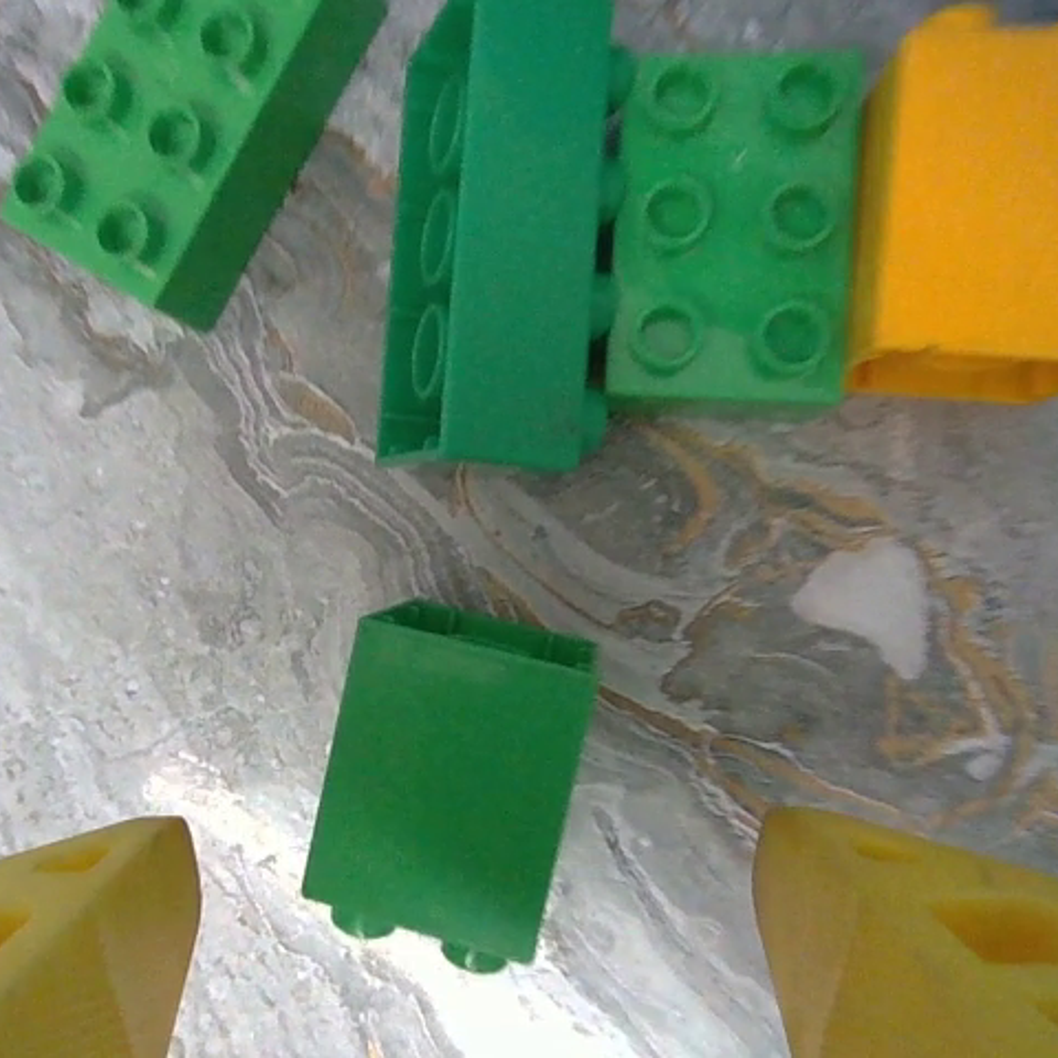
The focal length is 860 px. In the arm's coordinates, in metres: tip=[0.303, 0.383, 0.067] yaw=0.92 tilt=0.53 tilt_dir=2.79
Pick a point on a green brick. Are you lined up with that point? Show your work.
Green brick: at (732, 258)
Spot straight below the gripper: (497, 818)
Error right in the picture ~ 0.032 m
Error up in the picture ~ 0.072 m
Picture right, in the arm's axes = (cos(yaw), sin(yaw)) = (cos(0.92), sin(0.92)) = (0.606, 0.796)
Picture up, in the arm's axes = (-sin(yaw), cos(yaw)) = (-0.796, 0.606)
Move = error right * picture right + error up * picture up = 0.032 * (0.606, 0.796) + 0.072 * (-0.796, 0.606) = (-0.038, 0.069) m
Goal = tip + move = (0.303, 0.383) + (-0.038, 0.069) = (0.265, 0.452) m
Distance to move = sqrt((-0.038)**2 + 0.069**2) = 0.079 m
Lined up (within 0.02 m)? 0.079 >= 0.02, so no
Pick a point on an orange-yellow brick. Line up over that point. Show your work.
Orange-yellow brick: at (1010, 281)
Spot straight below the gripper: (497, 818)
Error right in the picture ~ 0.061 m
Error up in the picture ~ 0.063 m
Picture right, in the arm's axes = (cos(yaw), sin(yaw)) = (cos(0.92), sin(0.92)) = (0.606, 0.796)
Picture up, in the arm's axes = (-sin(yaw), cos(yaw)) = (-0.796, 0.606)
Move = error right * picture right + error up * picture up = 0.061 * (0.606, 0.796) + 0.063 * (-0.796, 0.606) = (-0.013, 0.087) m
Goal = tip + move = (0.303, 0.383) + (-0.013, 0.087) = (0.290, 0.470) m
Distance to move = sqrt((-0.013)**2 + 0.087**2) = 0.088 m
Lined up before moving (within 0.02 m)? 0.088 >= 0.02, so no
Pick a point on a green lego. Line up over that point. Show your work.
Green lego: at (184, 126)
Spot straight below the gripper: (497, 818)
Error right in the picture ~ -0.047 m
Error up in the picture ~ 0.099 m
Picture right, in the arm's axes = (cos(yaw), sin(yaw)) = (cos(0.92), sin(0.92)) = (0.606, 0.796)
Picture up, in the arm's axes = (-sin(yaw), cos(yaw)) = (-0.796, 0.606)
Move = error right * picture right + error up * picture up = -0.047 * (0.606, 0.796) + 0.099 * (-0.796, 0.606) = (-0.107, 0.023) m
Goal = tip + move = (0.303, 0.383) + (-0.107, 0.023) = (0.196, 0.406) m
Distance to move = sqrt((-0.107)**2 + 0.023**2) = 0.109 m
Lined up before moving (within 0.02 m)? 0.109 >= 0.02, so no
